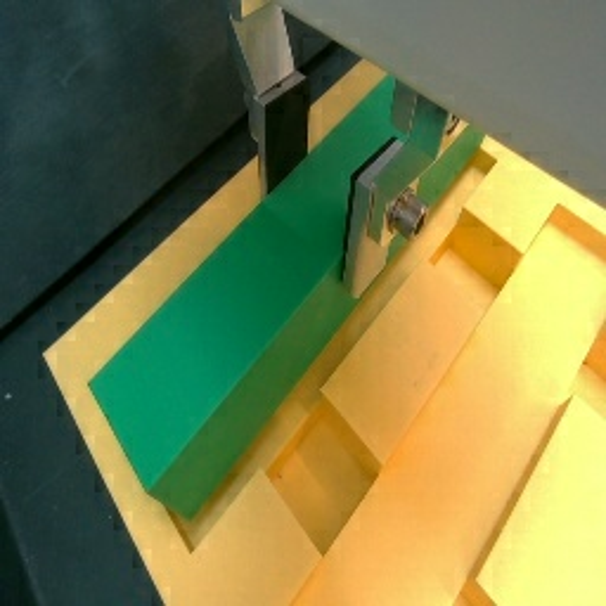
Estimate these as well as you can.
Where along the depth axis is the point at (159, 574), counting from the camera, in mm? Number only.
130
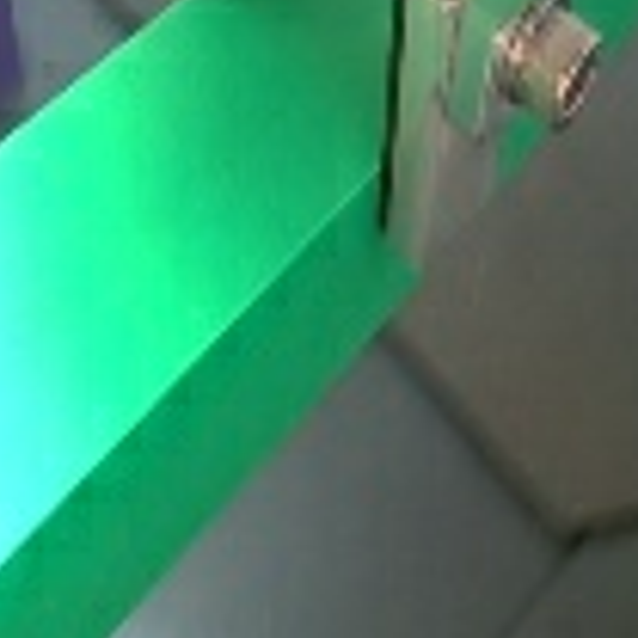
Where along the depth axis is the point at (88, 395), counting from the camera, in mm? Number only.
117
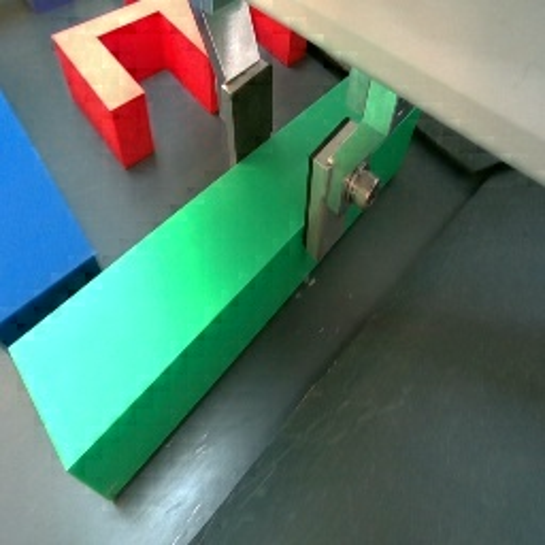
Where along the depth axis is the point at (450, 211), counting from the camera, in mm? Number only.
198
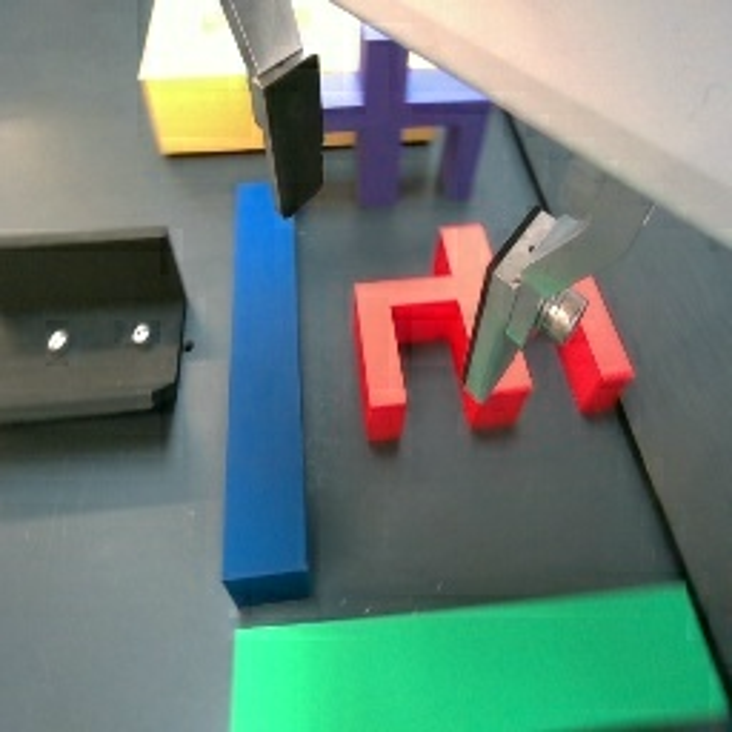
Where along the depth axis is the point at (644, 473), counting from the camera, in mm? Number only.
263
